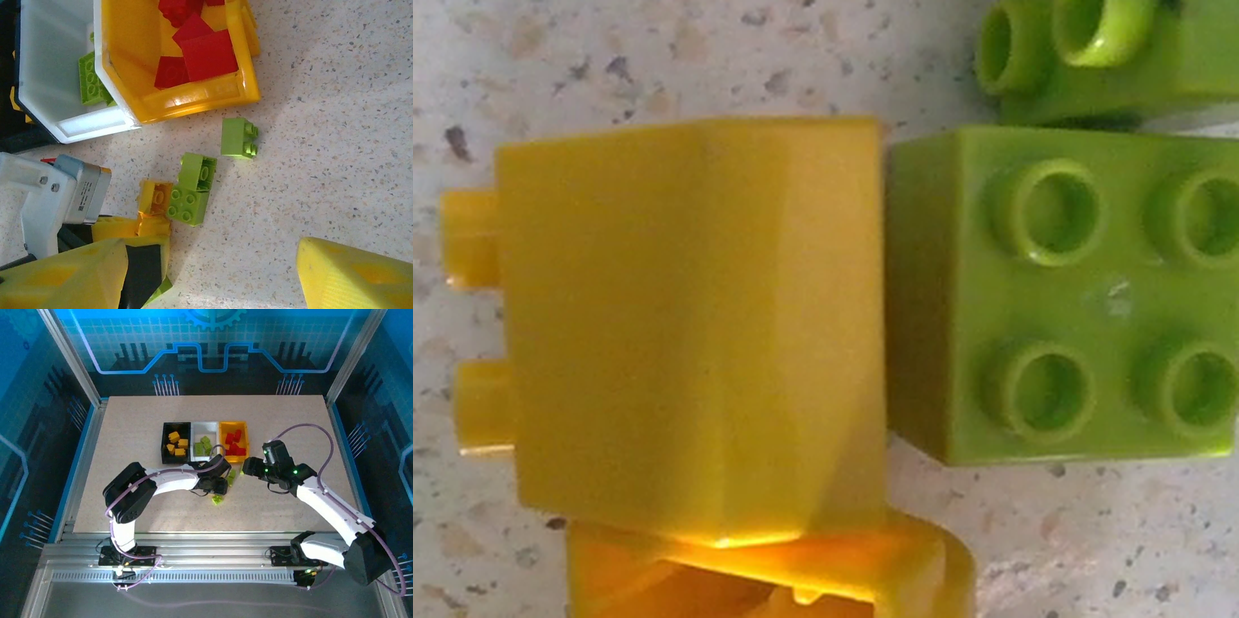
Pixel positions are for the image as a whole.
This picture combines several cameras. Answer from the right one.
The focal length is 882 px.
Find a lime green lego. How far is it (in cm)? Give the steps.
Position in the image: (1070, 292)
Endpoints: (1072, 132), (1072, 458)
Apparent span = 458 - 132 = 326 px
Actual span ≈ 3.0 cm
Depth = focal length × actual span / apparent span = 882 × 3.0 / 326 = 8.1 cm
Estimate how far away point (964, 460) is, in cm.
8.2
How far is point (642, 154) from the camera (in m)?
0.065
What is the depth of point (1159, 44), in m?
0.070
